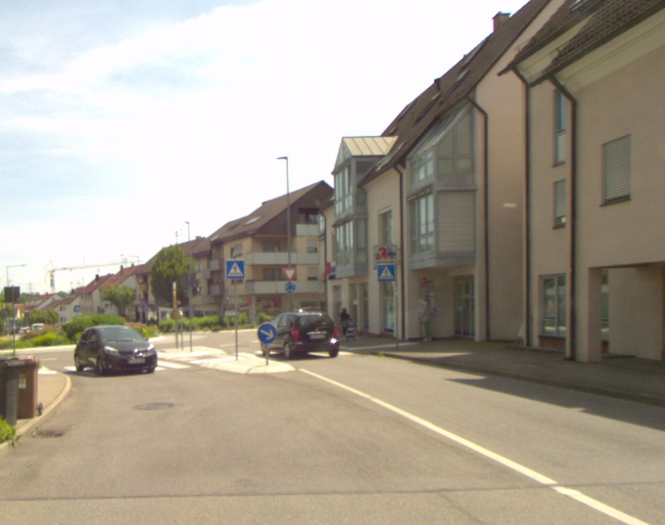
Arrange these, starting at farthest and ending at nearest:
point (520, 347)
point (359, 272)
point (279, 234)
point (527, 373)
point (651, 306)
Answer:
point (279, 234)
point (359, 272)
point (520, 347)
point (651, 306)
point (527, 373)

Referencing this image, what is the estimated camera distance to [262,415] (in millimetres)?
8926

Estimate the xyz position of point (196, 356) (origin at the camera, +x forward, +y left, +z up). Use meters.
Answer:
(21.56, 5.33, -3.63)

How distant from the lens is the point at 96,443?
23.0 ft

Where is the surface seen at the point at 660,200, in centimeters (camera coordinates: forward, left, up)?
(1358, -607, 109)

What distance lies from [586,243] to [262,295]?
149 ft

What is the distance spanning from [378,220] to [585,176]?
14063 mm

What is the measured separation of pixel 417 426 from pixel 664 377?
650cm

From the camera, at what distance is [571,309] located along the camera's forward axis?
16.0 m

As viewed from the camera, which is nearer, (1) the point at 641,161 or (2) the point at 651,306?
(1) the point at 641,161

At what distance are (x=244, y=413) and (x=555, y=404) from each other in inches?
185

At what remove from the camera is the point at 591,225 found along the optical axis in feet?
50.5

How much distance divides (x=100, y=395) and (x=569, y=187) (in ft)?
40.2

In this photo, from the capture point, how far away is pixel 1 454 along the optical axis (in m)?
5.92

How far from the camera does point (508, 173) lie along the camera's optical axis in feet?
80.2

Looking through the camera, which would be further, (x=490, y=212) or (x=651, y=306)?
(x=490, y=212)

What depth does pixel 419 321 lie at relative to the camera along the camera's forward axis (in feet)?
84.8

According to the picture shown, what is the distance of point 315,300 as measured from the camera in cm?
6087

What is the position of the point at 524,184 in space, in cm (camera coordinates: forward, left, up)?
(2114, -569, 236)

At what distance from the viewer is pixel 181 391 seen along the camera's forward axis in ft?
38.6

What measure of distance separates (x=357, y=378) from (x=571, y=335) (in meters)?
5.72

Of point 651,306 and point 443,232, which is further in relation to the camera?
point 443,232

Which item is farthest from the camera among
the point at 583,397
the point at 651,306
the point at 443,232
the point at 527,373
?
the point at 443,232
